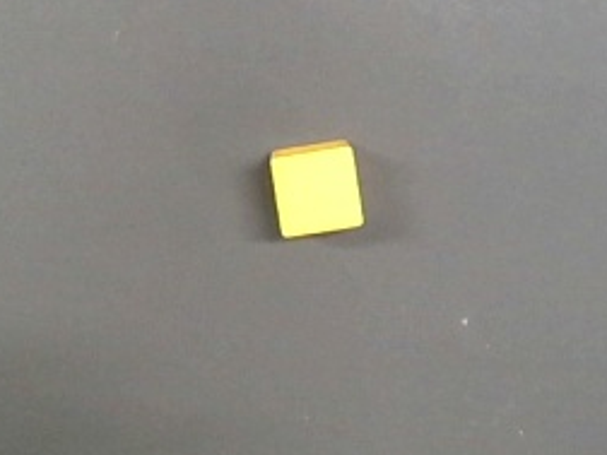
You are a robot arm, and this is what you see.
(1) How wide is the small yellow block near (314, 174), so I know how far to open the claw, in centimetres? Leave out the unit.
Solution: 5.1
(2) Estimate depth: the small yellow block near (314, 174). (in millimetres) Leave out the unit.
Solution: 566
